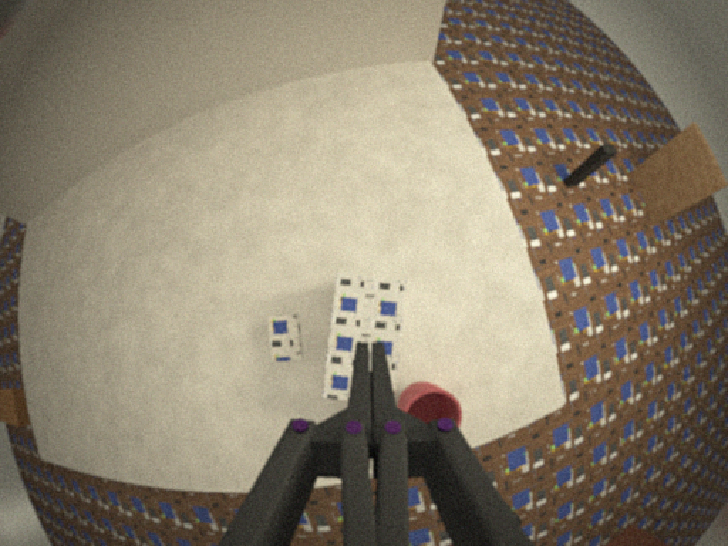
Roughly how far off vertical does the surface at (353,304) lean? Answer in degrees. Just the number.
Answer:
90
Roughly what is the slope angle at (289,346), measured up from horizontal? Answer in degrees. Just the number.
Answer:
0
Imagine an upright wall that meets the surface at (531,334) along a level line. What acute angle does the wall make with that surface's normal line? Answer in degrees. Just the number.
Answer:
0
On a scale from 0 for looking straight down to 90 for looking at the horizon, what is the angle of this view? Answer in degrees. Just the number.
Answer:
12
